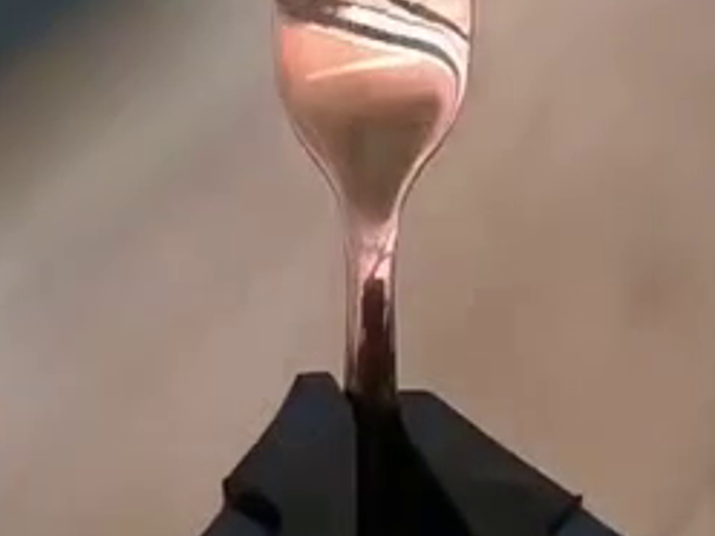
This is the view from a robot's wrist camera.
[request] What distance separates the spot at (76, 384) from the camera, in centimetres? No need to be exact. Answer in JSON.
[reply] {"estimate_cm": 24}
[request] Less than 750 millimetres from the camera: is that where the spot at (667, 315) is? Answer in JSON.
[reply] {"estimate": true}
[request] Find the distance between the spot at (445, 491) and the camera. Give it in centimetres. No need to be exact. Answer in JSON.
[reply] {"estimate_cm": 8}
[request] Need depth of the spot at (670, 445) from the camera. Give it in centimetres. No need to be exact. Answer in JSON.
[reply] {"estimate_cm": 30}
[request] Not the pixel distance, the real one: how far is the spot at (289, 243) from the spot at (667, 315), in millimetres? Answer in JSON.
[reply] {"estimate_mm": 130}
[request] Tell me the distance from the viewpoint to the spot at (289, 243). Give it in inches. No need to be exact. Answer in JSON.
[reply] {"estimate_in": 11}
